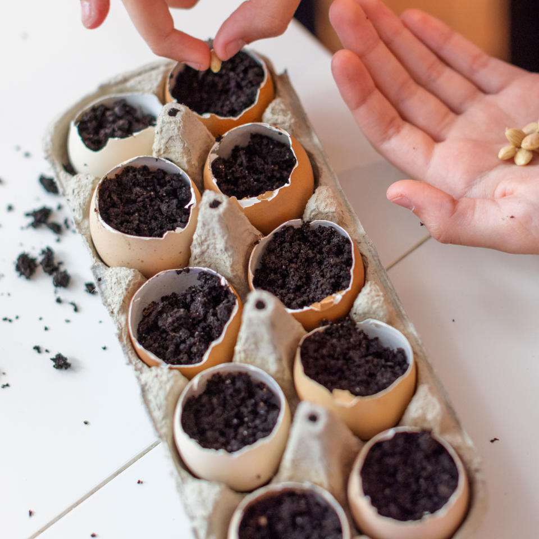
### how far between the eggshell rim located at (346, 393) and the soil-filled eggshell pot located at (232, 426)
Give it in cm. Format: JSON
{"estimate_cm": 4.5}

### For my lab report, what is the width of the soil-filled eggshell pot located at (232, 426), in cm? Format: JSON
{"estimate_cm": 4.4}

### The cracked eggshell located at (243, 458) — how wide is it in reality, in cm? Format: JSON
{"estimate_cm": 4.3}

